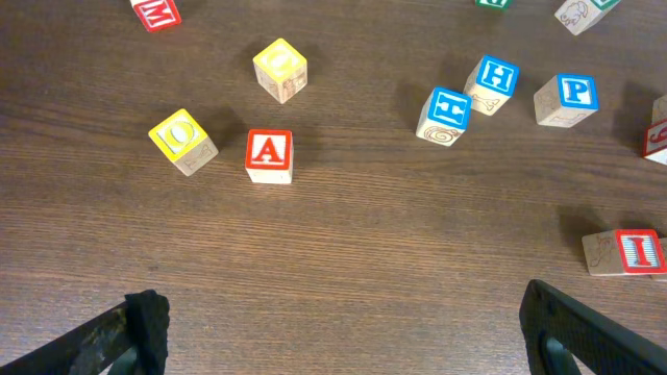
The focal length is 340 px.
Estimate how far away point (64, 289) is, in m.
0.23
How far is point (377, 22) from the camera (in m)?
0.31
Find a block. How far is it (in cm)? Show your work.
Position in the image: (179, 136)
Opposite edges: (165, 119), (203, 165)
Apparent size = √((203 - 165)² + (165 - 119)²) = 60 px
Physical size ≈ 4.1 cm
Depth = focal length · physical size / apparent size = 340 · 4.1 / 60 = 23.2 cm
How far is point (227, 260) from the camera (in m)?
0.24
